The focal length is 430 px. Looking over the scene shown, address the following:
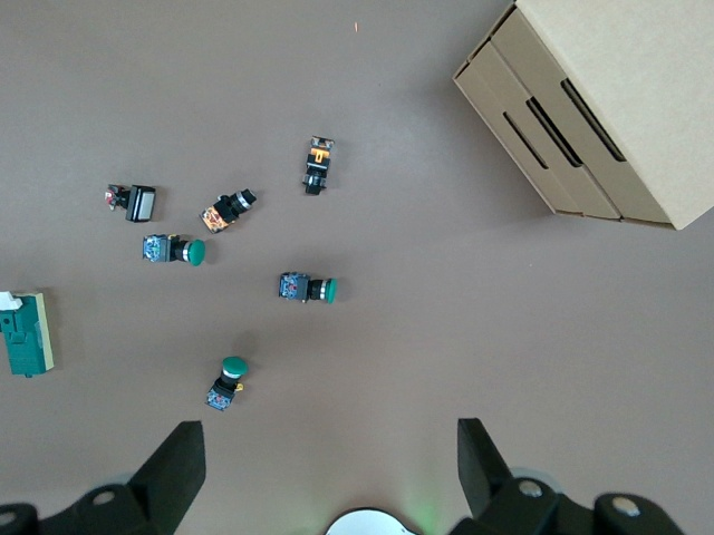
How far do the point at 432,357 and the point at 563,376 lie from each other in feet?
0.68

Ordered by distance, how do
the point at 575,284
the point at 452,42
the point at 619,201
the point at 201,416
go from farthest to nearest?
the point at 201,416 > the point at 575,284 > the point at 452,42 > the point at 619,201

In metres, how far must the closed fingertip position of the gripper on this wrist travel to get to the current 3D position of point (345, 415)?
0.54

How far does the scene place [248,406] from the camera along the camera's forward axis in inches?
26.62

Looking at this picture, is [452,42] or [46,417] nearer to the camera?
[452,42]

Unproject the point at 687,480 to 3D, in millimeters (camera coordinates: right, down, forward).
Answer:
(534, 345, 697)

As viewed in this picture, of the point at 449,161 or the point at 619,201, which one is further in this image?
the point at 449,161

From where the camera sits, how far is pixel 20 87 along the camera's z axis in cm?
58.9

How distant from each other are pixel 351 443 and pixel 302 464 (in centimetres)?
8.8

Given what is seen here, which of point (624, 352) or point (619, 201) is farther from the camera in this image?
point (624, 352)

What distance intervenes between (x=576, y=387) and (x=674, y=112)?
17.75 inches

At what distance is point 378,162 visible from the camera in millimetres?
606

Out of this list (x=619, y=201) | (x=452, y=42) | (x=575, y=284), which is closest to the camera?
(x=619, y=201)

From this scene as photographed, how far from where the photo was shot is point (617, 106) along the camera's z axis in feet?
1.16

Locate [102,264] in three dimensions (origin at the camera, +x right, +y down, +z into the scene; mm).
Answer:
(-381, -7, 635)

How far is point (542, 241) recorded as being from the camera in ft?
2.06

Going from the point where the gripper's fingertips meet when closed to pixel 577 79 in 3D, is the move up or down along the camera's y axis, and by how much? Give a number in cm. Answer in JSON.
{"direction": "up", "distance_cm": 21.5}

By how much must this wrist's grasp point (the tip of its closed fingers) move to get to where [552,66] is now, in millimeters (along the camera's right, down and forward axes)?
(173, -231, 196)

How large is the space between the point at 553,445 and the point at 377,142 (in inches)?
21.61

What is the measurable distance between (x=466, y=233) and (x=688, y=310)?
1.184 feet

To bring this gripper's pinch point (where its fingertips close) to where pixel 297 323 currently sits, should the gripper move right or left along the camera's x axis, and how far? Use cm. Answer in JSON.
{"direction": "left", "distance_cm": 8.3}

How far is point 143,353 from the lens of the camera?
660 mm

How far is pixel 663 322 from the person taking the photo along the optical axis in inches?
25.53

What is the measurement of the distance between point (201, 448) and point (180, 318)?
544 millimetres

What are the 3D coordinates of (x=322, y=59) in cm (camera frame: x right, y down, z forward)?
(-5.0, -28.4, 58.1)

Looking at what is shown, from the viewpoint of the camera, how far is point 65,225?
62.4 centimetres

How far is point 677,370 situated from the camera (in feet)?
2.18
